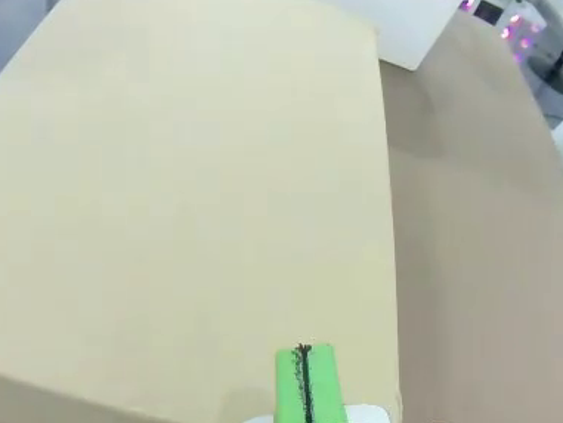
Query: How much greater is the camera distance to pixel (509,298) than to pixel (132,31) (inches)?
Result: I'd say 5.6 inches.
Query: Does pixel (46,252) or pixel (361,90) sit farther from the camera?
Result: The farther one is pixel (361,90).
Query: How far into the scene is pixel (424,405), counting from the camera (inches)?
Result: About 13.8 inches.
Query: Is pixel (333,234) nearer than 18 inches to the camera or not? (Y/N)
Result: Y
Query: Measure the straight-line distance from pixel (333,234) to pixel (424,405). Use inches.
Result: It's about 6.9 inches.
